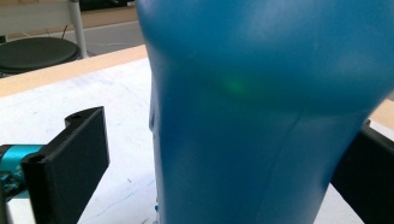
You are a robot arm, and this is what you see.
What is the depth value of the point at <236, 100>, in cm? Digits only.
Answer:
3.2
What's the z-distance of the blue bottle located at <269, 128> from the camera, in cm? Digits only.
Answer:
3.4
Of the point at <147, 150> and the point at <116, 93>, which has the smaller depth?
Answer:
point at <147, 150>
